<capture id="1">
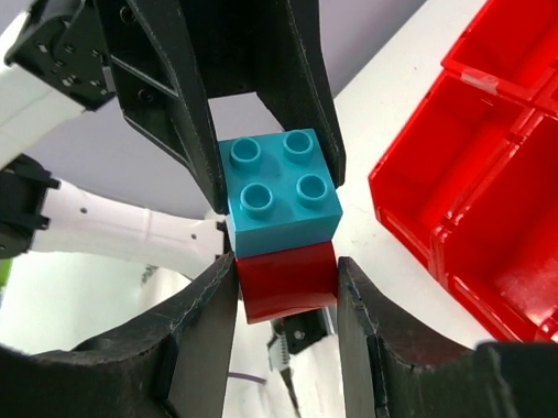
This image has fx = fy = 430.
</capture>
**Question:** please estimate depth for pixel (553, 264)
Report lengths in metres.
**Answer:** It's about 0.353 m away.

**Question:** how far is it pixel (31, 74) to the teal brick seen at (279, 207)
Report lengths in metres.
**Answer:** Straight line: 0.224 m.

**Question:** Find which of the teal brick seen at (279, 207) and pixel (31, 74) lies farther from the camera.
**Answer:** I'd go with pixel (31, 74).

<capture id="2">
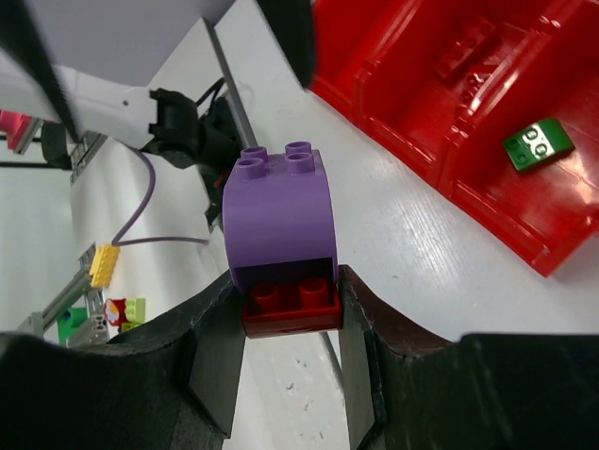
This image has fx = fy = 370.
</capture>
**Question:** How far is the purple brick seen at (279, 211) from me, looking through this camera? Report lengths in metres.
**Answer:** Around 0.108 m.

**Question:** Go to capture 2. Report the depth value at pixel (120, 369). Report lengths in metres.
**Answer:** 0.047 m, roughly.

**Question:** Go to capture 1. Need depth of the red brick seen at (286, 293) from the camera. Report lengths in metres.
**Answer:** 0.139 m, roughly.

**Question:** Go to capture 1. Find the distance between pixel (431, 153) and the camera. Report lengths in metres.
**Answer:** I'd say 0.461 m.

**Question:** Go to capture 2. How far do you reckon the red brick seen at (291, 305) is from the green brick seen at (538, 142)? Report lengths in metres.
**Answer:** roughly 0.298 m

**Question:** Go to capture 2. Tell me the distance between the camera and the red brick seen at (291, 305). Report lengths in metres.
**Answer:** 0.121 m or so.

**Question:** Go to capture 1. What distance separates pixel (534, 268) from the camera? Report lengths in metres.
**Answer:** 0.365 m or so.

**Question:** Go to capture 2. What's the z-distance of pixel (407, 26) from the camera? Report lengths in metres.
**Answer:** Approximately 0.343 m.

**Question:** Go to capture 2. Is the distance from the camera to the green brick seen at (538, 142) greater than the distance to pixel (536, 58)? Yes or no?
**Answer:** Yes.

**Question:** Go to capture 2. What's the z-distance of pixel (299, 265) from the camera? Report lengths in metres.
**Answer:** Looks like 0.116 m.

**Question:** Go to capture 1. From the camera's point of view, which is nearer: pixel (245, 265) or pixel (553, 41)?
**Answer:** Pixel (245, 265) is in front.

